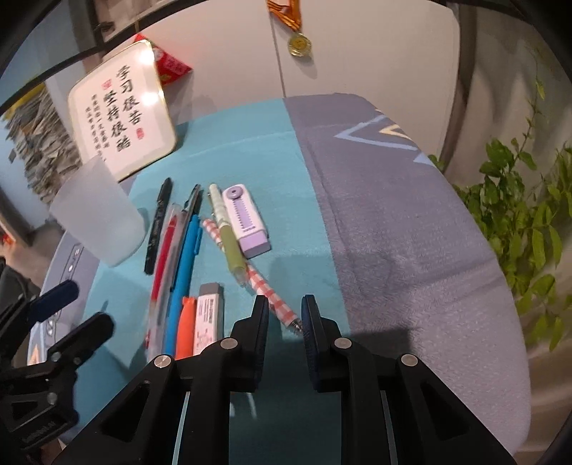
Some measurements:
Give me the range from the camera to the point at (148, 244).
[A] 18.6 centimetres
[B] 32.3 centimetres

A

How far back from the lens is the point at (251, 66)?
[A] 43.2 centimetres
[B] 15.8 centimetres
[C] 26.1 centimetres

A

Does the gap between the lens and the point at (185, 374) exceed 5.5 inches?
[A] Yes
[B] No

B

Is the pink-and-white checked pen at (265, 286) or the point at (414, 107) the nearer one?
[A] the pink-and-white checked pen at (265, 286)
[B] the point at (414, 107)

A

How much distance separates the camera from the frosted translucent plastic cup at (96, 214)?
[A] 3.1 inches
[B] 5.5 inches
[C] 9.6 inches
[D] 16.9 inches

B

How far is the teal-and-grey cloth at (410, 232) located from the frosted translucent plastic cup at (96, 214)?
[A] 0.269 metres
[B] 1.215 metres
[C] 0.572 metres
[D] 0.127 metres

A

